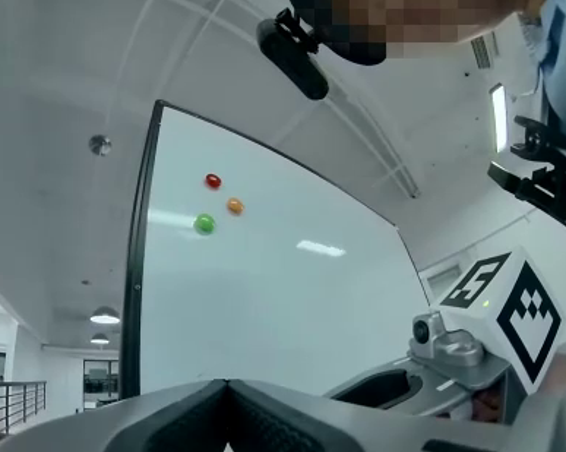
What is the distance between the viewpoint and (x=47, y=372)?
2.26 meters

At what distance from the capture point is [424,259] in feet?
12.69

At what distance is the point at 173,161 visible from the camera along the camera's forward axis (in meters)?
0.35

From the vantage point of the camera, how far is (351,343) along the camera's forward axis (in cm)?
39.3

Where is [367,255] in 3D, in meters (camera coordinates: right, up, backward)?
(0.261, -0.083, -0.682)

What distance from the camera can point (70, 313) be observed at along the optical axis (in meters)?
2.86

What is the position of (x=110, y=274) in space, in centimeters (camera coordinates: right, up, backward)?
(-303.2, -75.1, -307.1)

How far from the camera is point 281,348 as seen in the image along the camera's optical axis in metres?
0.27

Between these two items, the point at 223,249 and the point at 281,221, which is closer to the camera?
the point at 223,249

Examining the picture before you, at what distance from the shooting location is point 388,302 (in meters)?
0.62

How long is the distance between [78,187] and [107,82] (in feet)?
4.56

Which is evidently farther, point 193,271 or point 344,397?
point 193,271

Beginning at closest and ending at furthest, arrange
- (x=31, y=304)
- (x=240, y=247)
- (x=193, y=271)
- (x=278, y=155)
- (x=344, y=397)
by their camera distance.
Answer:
1. (x=344, y=397)
2. (x=193, y=271)
3. (x=240, y=247)
4. (x=278, y=155)
5. (x=31, y=304)

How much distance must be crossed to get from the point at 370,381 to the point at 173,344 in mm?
192

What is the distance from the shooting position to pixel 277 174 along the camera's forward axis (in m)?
0.56

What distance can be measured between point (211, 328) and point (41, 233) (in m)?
3.82

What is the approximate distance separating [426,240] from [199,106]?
13.486ft

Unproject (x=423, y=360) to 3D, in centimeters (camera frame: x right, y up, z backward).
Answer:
(11.8, -9.8, -14.9)

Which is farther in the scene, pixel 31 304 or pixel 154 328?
pixel 31 304

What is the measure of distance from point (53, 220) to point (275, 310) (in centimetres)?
368.6

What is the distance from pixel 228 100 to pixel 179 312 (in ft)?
8.09

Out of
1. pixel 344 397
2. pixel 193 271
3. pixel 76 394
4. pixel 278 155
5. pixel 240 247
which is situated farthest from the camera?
pixel 76 394

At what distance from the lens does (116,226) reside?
8.759ft
